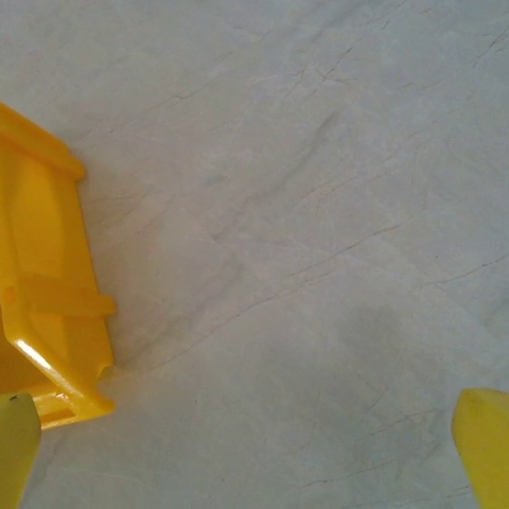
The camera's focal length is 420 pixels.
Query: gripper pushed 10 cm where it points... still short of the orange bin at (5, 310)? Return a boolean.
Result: false
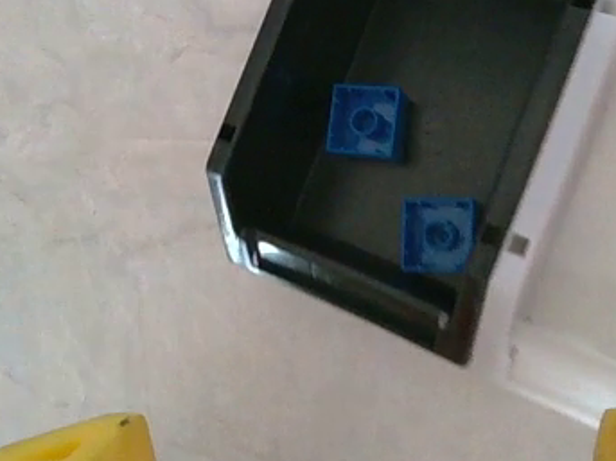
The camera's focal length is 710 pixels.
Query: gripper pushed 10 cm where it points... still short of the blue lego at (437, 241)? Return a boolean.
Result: true
